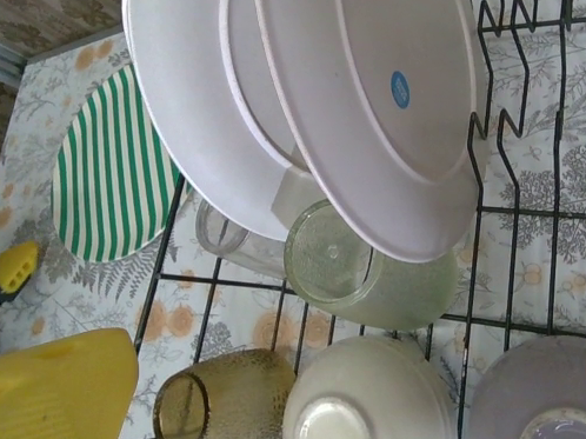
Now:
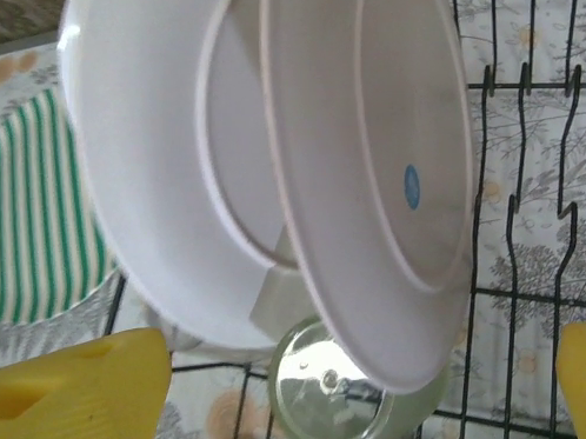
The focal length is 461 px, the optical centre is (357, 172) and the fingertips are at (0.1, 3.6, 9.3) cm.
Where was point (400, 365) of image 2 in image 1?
[393, 233]
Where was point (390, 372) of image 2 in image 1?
[380, 235]
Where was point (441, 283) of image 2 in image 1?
[434, 179]
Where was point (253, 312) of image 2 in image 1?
[274, 204]
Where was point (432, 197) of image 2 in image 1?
[425, 108]
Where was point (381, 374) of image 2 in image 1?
[372, 234]
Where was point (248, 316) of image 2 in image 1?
[270, 207]
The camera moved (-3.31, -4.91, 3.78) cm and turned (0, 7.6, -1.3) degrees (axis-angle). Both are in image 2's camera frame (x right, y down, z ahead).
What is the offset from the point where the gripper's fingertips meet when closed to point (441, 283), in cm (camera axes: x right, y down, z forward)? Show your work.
In image 1: (434, 179)
Lens distortion: small
Corrected for the turn = (434, 179) rotated by (0, -7.6, 1.3) degrees = (372, 180)
Parallax in y = 180 - 283 = -103 px
Pixels from centre = 180 - 172 = 8 px
Depth = (focal length * move down - pixels from centre * move ahead) / parallax = (461 * (-4.91) - 8 * 3.78) / (-103) = (-2263.51 - 30.24) / (-103) = -2293.75 / (-103) = 22.3 cm
Right of the camera = (x - centre x) * depth / focal length = (441 - 357) * 22.3 / 461 = 4.1 cm
Down from the camera = (y - centre y) * depth / focal length = (283 - 172) * 22.3 / 461 = 5.4 cm
From the fingertips = (right, down, depth) - fingertips = (4.1, 5.4, 22.3) - (0.1, 3.6, 9.3) = (4.0, 1.8, 13.0) cm
Would closing now pinch that exact spot? no
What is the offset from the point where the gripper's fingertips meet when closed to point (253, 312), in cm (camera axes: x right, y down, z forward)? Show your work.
In image 1: (274, 204)
Lens distortion: small
Corrected for the turn = (274, 204) rotated by (0, -7.6, 1.3) degrees = (208, 202)
Parallax in y = 202 - 312 = -110 px
Pixels from centre = 202 - 172 = 30 px
Depth = (focal length * move down - pixels from centre * move ahead) / parallax = (461 * (-4.91) - 30 * 3.78) / (-110) = (-2263.51 - 113.4) / (-110) = -2376.91 / (-110) = 21.6 cm
Right of the camera = (x - centre x) * depth / focal length = (253 - 357) * 21.6 / 461 = -4.9 cm
Down from the camera = (y - centre y) * depth / focal length = (312 - 172) * 21.6 / 461 = 6.6 cm
From the fingertips = (right, down, depth) - fingertips = (-4.9, 6.6, 21.6) - (0.1, 3.6, 9.3) = (-5.0, 3.0, 12.3) cm
Would closing now pinch that exact spot? no
